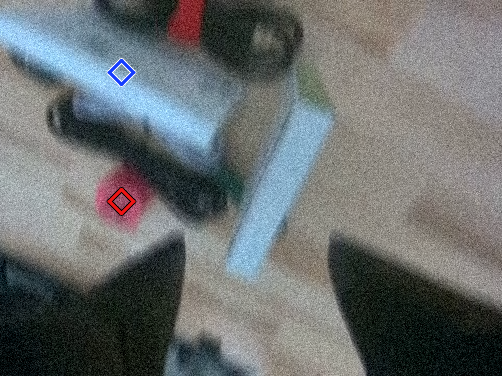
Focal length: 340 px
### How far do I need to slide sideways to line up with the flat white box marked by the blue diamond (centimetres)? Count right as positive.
-6.0

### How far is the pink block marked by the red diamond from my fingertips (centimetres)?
16.5

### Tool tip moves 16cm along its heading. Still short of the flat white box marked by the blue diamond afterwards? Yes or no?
no

